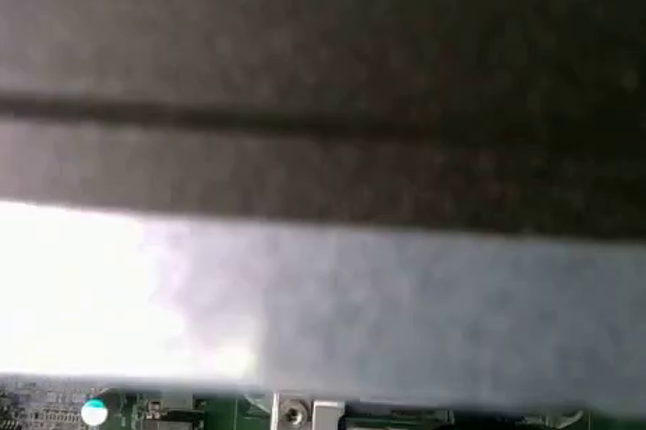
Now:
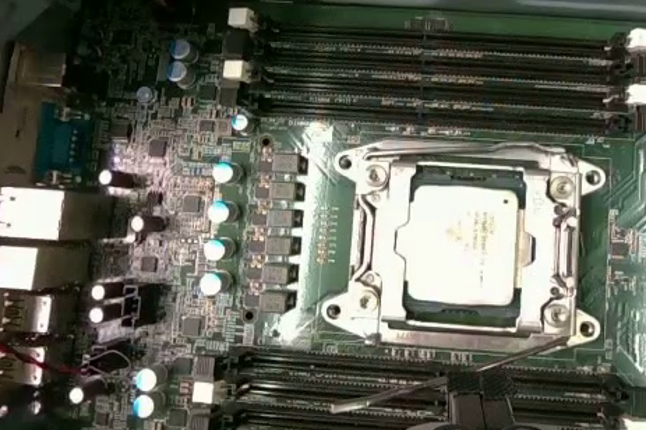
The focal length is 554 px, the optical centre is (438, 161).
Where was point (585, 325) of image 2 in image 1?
out of view
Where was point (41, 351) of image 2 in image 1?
out of view
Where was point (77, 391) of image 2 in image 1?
out of view
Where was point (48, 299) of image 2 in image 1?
out of view
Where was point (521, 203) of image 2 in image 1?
out of view
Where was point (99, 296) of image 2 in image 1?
out of view
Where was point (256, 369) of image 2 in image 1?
out of view
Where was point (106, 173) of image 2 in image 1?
out of view
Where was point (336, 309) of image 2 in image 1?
out of view
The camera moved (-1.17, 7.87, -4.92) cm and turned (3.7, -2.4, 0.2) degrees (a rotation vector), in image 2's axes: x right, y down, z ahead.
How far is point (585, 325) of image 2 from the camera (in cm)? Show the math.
Same point in image 1: out of view, so can't triangulate
Depth by eye ≈ 20.5 cm
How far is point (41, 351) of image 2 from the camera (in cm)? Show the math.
Same point in image 1: out of view, so can't triangulate
Depth by eye ≈ 19.3 cm
